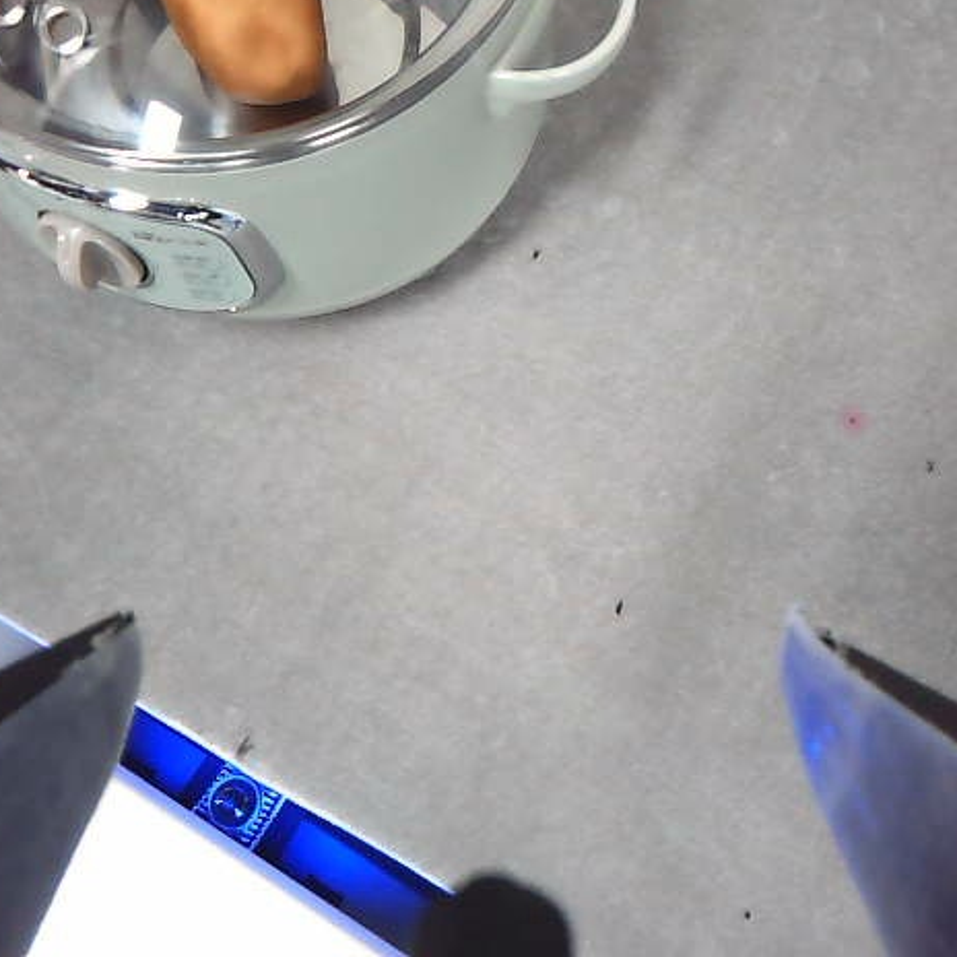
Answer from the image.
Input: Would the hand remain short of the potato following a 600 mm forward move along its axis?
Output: No.
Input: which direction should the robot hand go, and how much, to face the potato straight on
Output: 85 mm left, 96 mm up.
